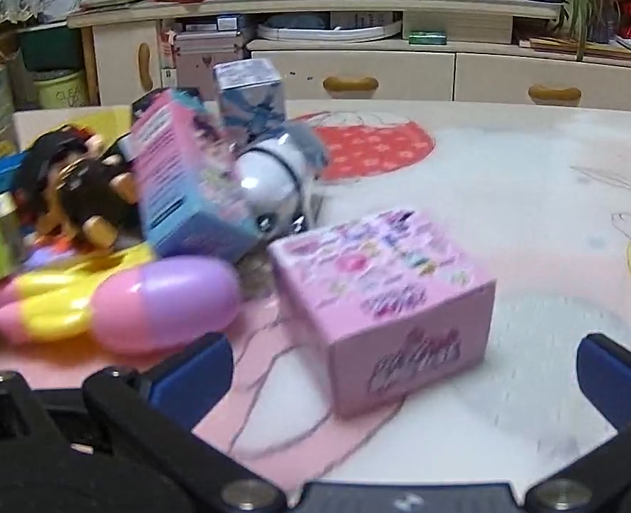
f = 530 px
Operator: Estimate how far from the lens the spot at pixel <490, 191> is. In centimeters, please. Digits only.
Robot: 31.9
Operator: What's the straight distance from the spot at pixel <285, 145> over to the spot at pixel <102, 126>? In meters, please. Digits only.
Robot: 0.278
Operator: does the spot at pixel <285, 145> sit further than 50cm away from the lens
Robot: No.
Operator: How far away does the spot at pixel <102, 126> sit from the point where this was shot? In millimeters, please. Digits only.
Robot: 471
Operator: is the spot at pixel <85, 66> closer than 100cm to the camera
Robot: No.
